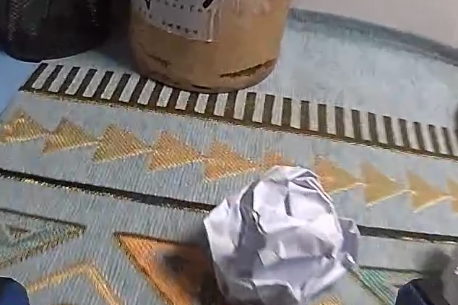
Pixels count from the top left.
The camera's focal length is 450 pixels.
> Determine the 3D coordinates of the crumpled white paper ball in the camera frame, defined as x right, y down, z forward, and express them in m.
0.022, 0.028, 0.138
